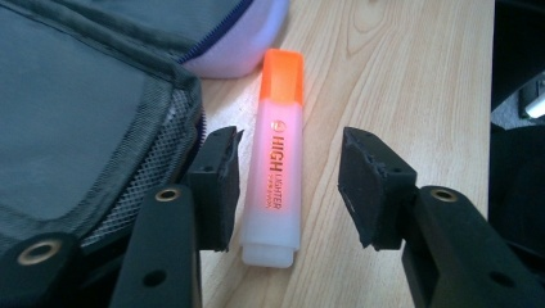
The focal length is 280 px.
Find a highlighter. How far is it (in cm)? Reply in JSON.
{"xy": [271, 214], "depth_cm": 11.7}
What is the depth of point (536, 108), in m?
1.049
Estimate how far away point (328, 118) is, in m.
0.162
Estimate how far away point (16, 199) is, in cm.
10.5
